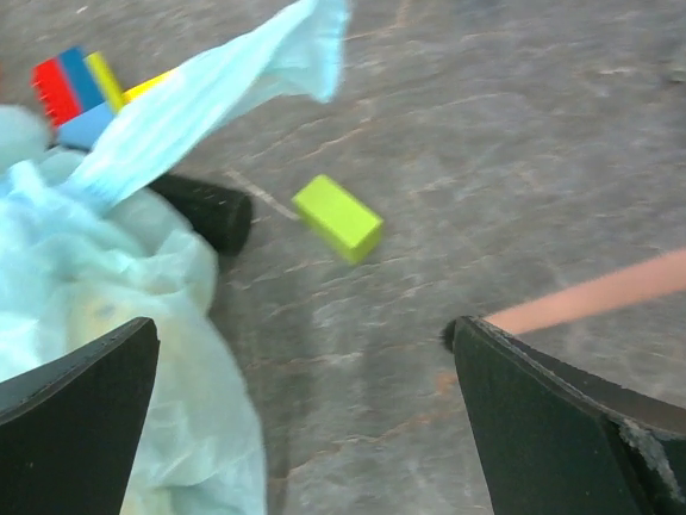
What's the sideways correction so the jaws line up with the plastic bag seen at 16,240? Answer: left: 10.6 centimeters
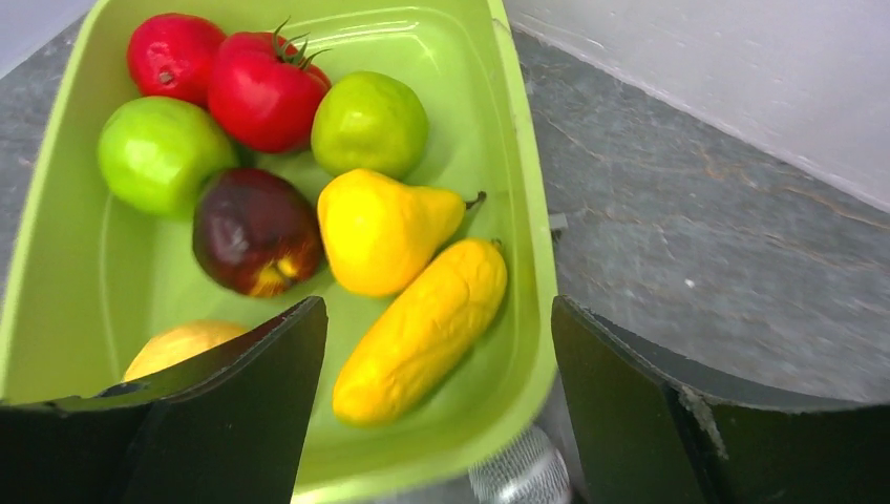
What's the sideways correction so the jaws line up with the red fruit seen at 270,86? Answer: left: 10.4 centimeters
